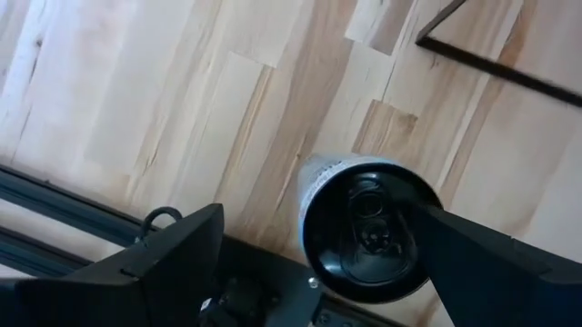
whats closer to the camera the surface at (x=479, y=275) or the surface at (x=42, y=99)
surface at (x=479, y=275)
Between the surface at (x=96, y=32) and the surface at (x=42, y=99), how far is it (millimeters)? Just the number.
79
how far between the surface at (x=479, y=275) and the surface at (x=213, y=294)
[millimeters] Just the number.
221
Is the surface at (x=157, y=60) less than 400 mm from the camera?
yes
